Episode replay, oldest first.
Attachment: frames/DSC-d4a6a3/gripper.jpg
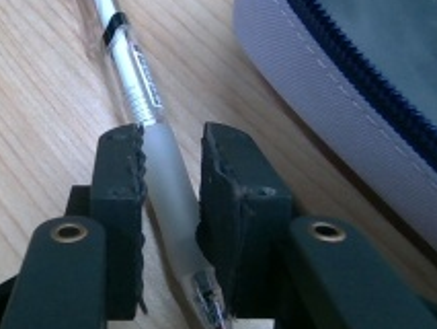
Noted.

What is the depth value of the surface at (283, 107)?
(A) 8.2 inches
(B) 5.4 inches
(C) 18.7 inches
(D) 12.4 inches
(B) 5.4 inches
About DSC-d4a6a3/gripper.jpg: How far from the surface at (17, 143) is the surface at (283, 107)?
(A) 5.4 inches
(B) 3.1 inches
(B) 3.1 inches
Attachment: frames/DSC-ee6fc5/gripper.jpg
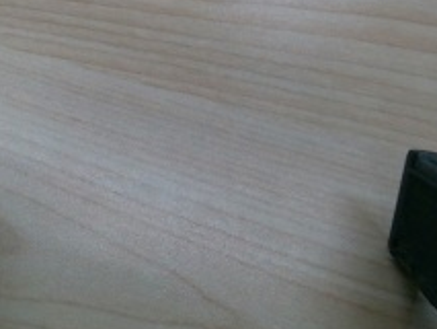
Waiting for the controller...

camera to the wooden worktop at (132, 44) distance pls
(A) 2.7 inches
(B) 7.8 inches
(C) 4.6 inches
(C) 4.6 inches
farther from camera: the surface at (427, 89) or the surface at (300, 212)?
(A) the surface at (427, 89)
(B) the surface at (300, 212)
(A) the surface at (427, 89)
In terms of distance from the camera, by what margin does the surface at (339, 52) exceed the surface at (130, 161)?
0.9 inches
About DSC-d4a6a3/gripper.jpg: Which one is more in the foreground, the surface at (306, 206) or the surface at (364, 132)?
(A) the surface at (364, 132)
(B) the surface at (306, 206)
(A) the surface at (364, 132)
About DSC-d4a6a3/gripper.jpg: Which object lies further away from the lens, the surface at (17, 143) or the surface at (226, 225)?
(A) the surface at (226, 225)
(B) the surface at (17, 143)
(B) the surface at (17, 143)
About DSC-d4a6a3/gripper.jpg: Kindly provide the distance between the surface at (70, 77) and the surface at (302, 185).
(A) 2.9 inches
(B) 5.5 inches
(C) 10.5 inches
(A) 2.9 inches
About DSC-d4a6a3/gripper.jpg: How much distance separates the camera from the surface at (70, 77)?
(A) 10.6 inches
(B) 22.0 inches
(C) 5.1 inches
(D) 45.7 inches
(C) 5.1 inches
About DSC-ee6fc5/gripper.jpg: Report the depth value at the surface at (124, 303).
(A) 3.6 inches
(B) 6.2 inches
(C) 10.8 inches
(A) 3.6 inches
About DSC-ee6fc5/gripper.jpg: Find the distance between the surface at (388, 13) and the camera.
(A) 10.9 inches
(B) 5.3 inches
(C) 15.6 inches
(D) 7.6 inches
(B) 5.3 inches
